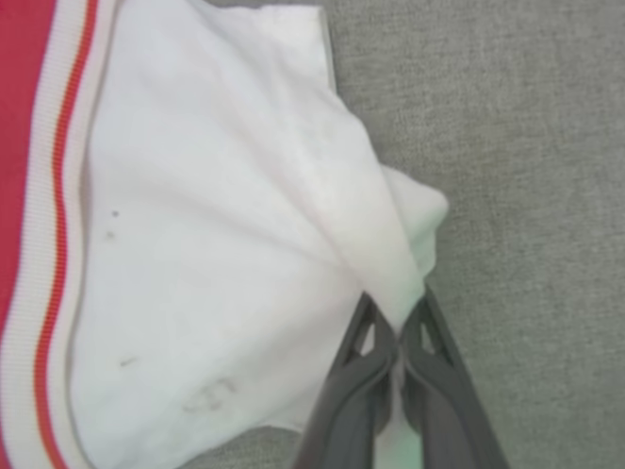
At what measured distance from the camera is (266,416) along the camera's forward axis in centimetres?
12.5

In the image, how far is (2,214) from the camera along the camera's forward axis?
139 millimetres

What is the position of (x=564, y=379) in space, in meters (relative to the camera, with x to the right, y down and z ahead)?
(0.073, 0.042, 0.122)

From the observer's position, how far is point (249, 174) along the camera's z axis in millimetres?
121

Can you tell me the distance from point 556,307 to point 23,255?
149 millimetres

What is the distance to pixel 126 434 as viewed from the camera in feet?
0.418

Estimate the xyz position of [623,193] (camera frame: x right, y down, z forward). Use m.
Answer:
(0.091, -0.013, 0.123)

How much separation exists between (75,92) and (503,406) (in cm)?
14.5

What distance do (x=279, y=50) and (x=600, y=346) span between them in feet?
0.402

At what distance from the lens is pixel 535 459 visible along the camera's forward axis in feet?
0.405

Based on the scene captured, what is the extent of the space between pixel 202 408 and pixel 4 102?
0.098 m

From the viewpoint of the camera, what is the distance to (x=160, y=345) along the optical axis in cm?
12.7

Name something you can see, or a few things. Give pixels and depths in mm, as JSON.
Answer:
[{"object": "white sleeve", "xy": [213, 243], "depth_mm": 123}]

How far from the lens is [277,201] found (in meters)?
0.119

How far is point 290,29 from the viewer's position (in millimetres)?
126
